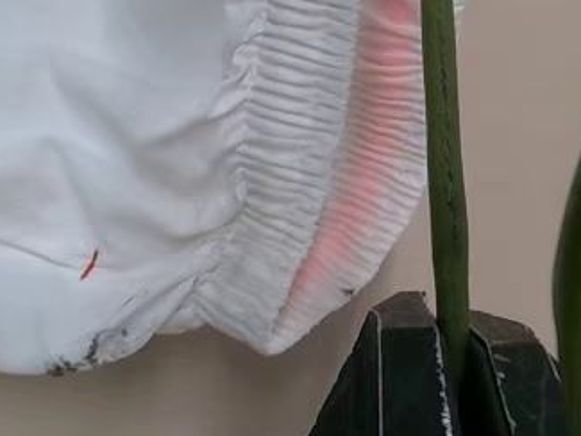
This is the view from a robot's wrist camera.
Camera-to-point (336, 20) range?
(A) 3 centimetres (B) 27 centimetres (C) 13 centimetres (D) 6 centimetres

(C) 13 centimetres

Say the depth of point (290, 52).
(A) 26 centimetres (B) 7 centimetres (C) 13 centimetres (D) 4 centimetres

(C) 13 centimetres

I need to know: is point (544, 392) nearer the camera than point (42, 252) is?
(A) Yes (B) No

(A) Yes

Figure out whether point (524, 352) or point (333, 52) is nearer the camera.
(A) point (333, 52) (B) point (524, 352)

(B) point (524, 352)

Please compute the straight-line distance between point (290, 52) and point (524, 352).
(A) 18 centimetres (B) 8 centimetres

(B) 8 centimetres

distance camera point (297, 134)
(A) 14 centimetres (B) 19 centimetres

(A) 14 centimetres

